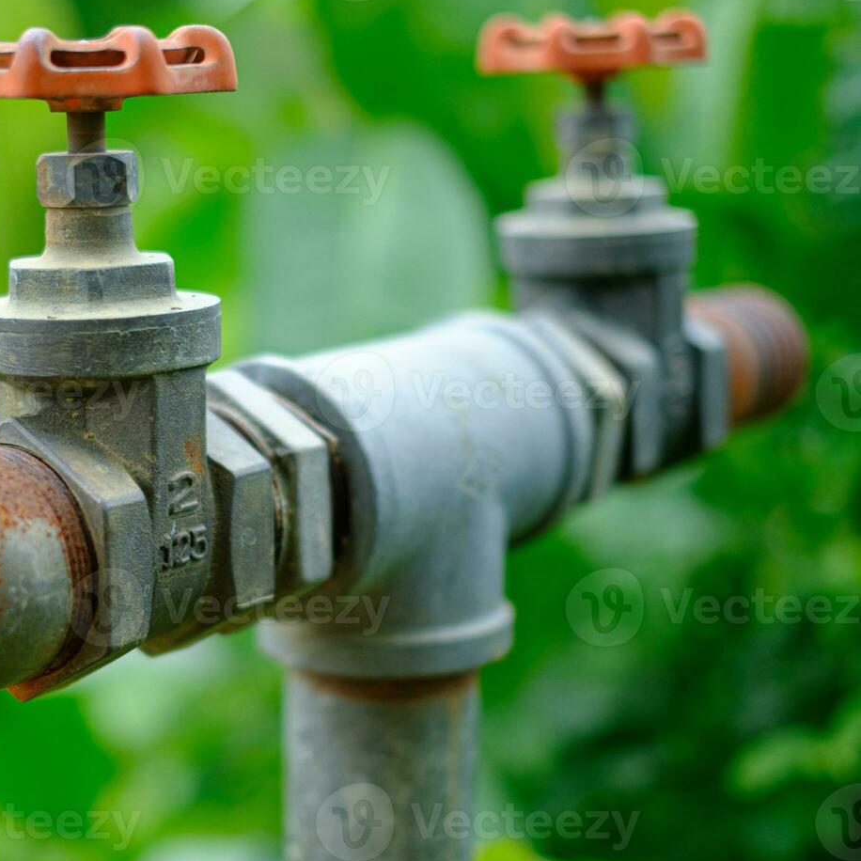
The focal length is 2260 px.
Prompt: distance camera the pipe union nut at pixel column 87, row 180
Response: Along the camera's viewing axis, the pipe union nut at pixel column 87, row 180 is 664 mm out.

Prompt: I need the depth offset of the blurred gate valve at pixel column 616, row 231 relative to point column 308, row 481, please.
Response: Subtracting the depth of point column 308, row 481 from that of the blurred gate valve at pixel column 616, row 231 gives 207 mm.

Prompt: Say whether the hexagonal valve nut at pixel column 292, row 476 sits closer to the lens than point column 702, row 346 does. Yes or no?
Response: Yes

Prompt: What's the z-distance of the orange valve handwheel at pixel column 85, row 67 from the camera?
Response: The distance from the camera to the orange valve handwheel at pixel column 85, row 67 is 646 mm.

